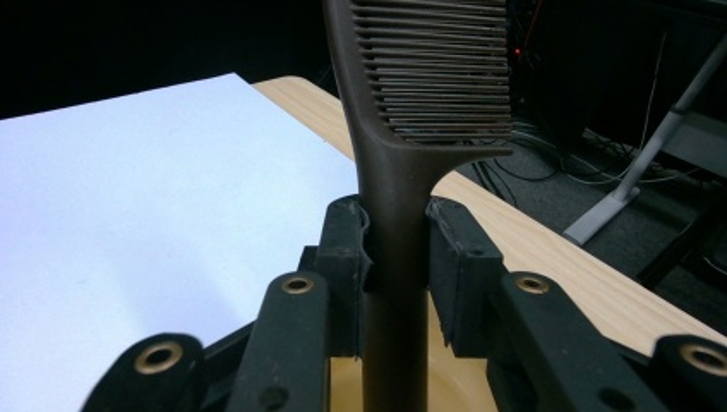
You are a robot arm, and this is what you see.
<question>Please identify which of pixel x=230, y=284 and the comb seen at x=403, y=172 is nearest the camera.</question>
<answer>the comb seen at x=403, y=172</answer>
